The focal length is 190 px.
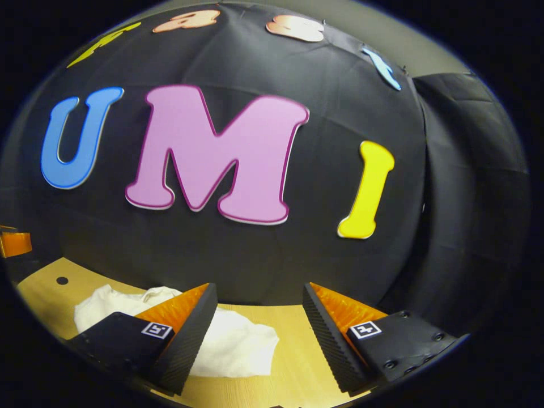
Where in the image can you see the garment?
(236,345)

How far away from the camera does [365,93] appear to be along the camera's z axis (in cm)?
43.4

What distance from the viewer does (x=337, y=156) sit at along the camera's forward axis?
1.404ft

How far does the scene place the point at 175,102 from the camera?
292 millimetres

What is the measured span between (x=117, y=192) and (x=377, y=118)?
770 mm

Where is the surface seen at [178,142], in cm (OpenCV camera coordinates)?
(-18.4, -14.1, 30.7)

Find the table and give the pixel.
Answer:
(293, 362)

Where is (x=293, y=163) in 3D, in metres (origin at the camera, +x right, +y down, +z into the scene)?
(0.048, -0.102, 0.394)

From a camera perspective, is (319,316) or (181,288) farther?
(181,288)

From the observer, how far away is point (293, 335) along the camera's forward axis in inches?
14.26

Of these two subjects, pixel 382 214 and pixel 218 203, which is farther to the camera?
pixel 382 214

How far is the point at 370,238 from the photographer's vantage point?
510mm

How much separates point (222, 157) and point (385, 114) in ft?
1.880

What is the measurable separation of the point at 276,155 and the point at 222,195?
145mm

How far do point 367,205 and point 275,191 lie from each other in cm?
29.0

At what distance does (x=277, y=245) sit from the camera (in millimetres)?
424

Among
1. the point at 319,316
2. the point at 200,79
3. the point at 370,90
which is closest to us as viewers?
the point at 319,316

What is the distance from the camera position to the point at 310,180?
0.415m

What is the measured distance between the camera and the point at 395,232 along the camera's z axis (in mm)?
549
